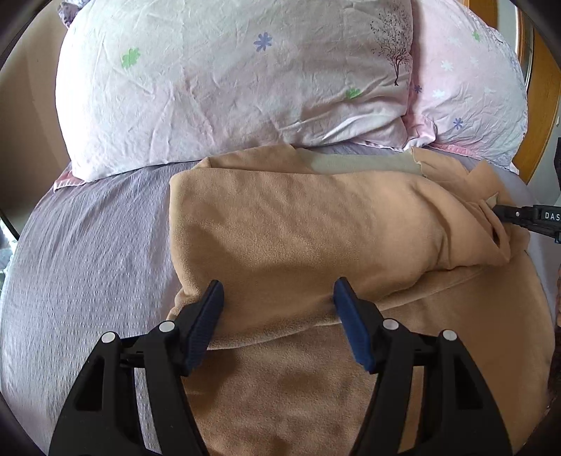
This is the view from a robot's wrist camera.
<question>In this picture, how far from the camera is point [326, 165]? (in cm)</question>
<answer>22.9 centimetres</answer>
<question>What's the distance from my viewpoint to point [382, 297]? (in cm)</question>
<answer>12.2 centimetres</answer>
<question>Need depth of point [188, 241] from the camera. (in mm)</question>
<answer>133 millimetres</answer>
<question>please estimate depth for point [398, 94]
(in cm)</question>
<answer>22.7 centimetres</answer>
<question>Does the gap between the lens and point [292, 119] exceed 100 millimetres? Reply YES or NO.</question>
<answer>YES</answer>
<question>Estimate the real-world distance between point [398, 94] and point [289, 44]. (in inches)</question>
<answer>6.9 inches</answer>
